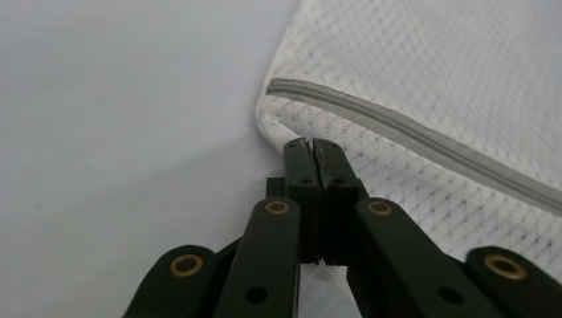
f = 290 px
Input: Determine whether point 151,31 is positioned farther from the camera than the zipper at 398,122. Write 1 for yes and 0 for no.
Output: 0
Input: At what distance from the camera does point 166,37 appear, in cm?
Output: About 12.4 centimetres.
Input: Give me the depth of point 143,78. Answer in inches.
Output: About 4.6 inches.
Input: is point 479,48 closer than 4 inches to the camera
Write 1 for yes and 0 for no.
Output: 0
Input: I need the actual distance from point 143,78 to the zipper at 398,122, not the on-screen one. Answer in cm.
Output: About 12.5 centimetres.
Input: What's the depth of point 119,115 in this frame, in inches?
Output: About 4.3 inches.
